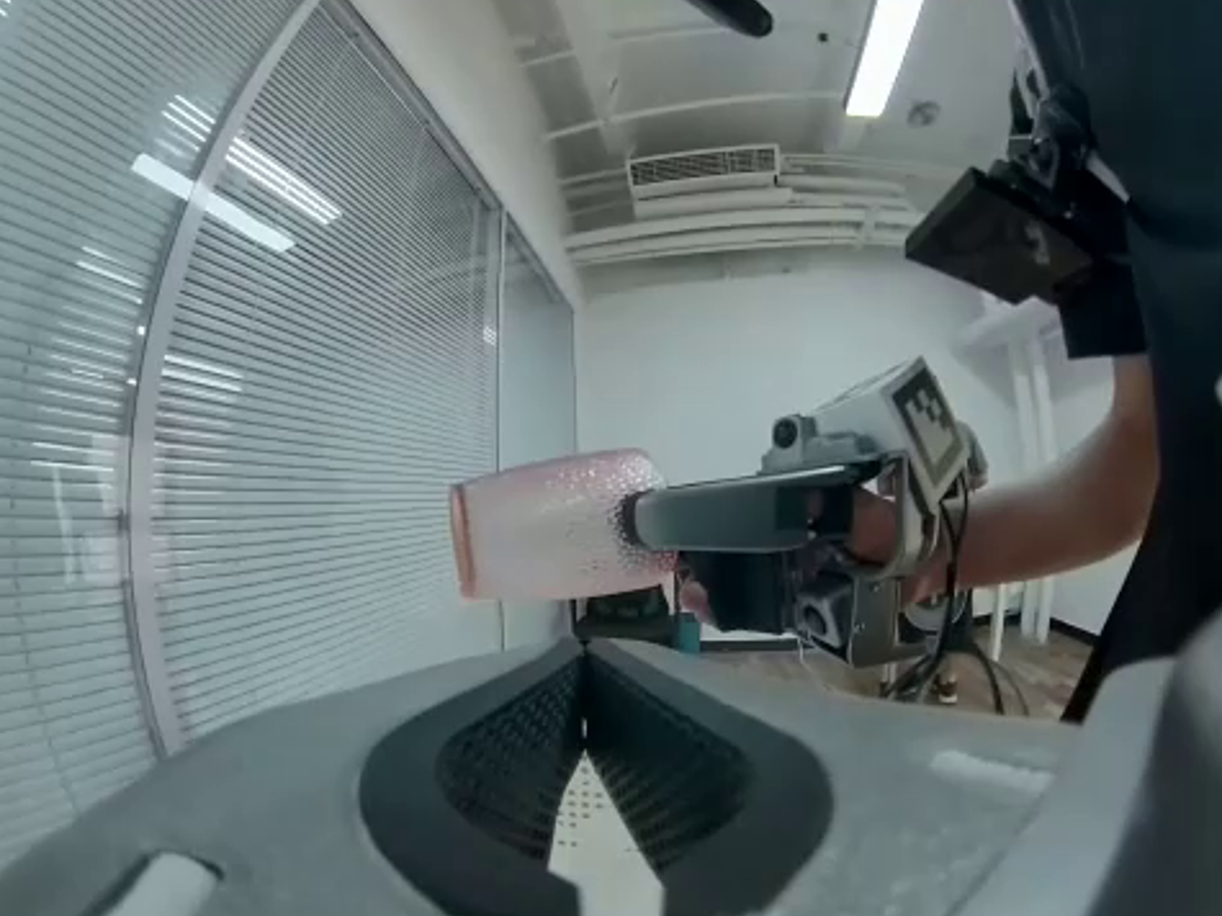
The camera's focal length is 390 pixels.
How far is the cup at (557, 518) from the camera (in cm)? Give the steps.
Real size ≈ 6.1 cm
Endpoints: (548, 462), (571, 599)
Size in pixels = √((571 - 548)² + (599 - 462)²) = 139 px
Distance = focal length × real size / size in pixels = 390 × 6.1 / 139 = 17.1 cm
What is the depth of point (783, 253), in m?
2.49
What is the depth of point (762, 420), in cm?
239.7
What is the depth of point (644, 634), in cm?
212.3
